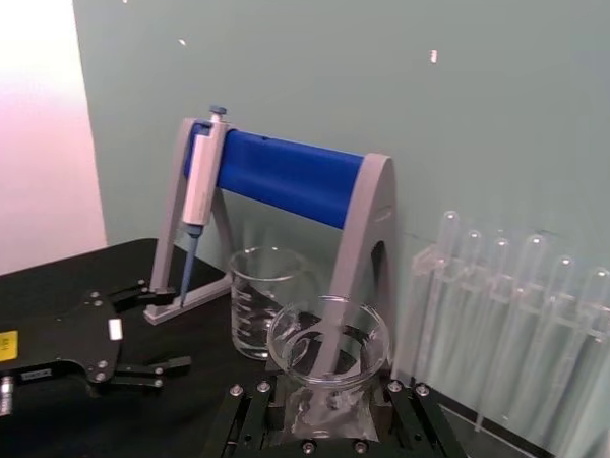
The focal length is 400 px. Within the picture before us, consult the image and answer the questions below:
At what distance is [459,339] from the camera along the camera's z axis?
1.418 feet

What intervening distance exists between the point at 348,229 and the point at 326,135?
0.569ft

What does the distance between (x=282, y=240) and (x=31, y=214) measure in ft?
2.141

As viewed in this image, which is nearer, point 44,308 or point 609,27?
point 609,27

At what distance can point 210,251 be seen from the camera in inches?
28.36

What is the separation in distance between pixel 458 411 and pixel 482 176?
257 millimetres

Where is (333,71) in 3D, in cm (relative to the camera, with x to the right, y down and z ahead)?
(3.3, -18.0, 45.7)

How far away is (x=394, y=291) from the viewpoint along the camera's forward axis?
0.436 meters

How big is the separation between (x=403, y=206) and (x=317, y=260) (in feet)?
0.518

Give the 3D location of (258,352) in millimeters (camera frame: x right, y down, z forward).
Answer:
(-57, 152, 491)

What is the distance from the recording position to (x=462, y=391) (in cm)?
44.4

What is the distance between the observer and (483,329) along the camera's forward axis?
41.1 cm

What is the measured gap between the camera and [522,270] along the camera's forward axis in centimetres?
31.5

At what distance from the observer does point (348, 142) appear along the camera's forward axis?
1.535ft

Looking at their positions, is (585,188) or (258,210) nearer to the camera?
(585,188)

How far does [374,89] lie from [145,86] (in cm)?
48.4

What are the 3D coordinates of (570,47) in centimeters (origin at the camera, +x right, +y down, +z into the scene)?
(20.7, -14.1, 30.6)

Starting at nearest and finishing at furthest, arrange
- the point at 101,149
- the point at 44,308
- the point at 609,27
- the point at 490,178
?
the point at 609,27
the point at 490,178
the point at 44,308
the point at 101,149

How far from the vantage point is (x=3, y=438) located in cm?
37.1

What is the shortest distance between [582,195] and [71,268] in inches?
28.11

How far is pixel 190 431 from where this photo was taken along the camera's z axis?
0.390m

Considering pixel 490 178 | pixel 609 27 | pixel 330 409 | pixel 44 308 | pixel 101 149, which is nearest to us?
pixel 330 409

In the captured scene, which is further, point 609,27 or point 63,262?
point 63,262
